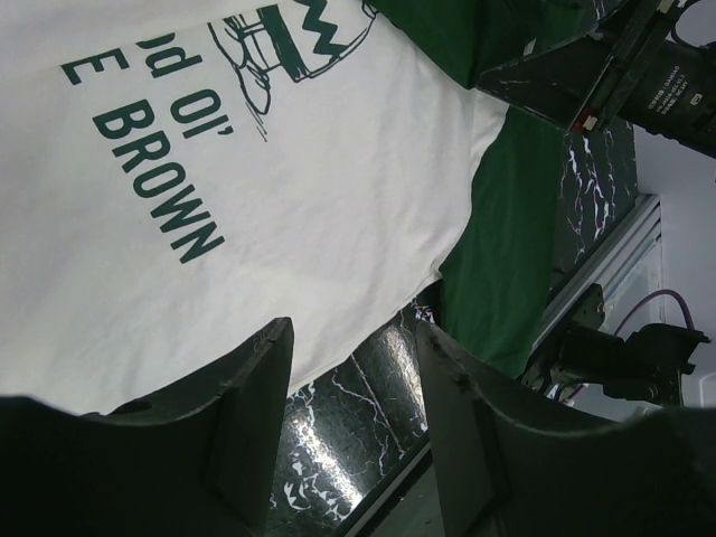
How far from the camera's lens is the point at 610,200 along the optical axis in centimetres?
58.7

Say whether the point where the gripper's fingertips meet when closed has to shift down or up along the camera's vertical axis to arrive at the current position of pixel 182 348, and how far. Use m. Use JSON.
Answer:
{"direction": "down", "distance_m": 0.029}

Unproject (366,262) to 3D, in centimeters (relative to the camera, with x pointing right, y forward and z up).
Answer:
(0.5, 34.4, 0.8)

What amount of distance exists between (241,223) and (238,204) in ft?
0.04

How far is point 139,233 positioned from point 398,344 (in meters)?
0.23

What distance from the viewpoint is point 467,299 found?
0.43 m

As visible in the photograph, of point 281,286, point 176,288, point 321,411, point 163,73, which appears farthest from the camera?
point 321,411

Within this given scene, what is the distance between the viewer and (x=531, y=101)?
0.32 meters

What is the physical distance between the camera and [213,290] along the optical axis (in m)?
0.28

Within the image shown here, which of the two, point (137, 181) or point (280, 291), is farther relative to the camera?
point (280, 291)

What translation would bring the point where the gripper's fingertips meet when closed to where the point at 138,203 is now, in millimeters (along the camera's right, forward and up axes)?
(-122, 93, 58)

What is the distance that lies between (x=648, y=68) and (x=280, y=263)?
0.929ft

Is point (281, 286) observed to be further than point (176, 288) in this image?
Yes

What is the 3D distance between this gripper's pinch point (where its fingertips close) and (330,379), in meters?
0.22

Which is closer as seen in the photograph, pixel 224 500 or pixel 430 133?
pixel 224 500

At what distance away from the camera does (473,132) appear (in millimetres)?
394

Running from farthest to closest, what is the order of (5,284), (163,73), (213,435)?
(163,73)
(5,284)
(213,435)

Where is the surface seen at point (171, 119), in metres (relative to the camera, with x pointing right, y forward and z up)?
(-0.107, 0.245, 0.087)

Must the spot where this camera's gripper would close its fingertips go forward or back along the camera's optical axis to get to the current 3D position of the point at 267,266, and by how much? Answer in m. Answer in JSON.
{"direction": "forward", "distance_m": 0.147}

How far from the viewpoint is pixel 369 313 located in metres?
0.35

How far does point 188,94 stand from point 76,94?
0.183ft

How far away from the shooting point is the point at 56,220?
221mm

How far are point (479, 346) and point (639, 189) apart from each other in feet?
1.50

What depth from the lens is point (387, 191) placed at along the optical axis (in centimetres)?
34.6

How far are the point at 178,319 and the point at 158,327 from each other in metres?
0.01

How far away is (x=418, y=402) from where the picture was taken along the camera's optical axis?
1.398 feet

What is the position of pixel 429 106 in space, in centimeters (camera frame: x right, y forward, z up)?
(5.7, 35.5, 13.5)
